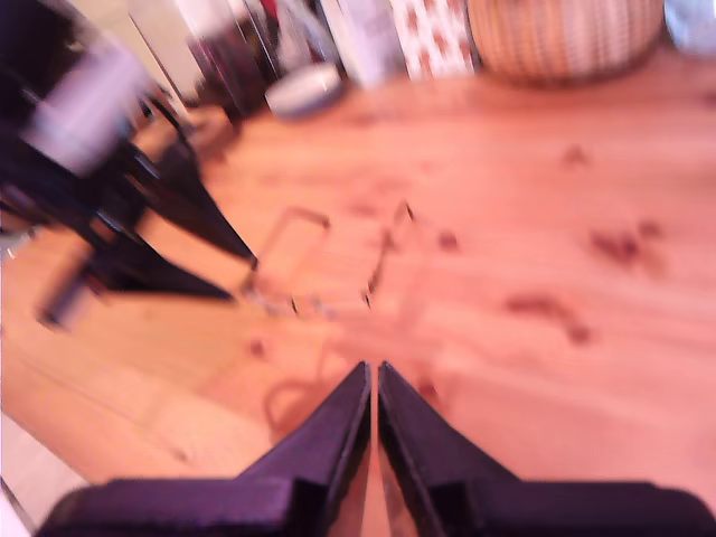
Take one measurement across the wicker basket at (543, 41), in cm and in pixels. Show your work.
Actual size ≈ 19.9 cm
Edge pixels: (474, 41), (653, 41)
Size in the image = 653 - 474 = 179 px
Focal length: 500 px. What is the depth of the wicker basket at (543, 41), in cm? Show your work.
Depth = focal length * actual size / size in the image = 500 * 19.9 / 179 = 55.6 cm
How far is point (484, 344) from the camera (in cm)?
34.6
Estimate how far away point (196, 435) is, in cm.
37.3
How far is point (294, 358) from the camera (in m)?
0.40
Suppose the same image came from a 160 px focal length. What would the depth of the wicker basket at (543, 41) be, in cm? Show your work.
Depth = focal length * actual size / size in the image = 160 * 19.9 / 179 = 17.8 cm
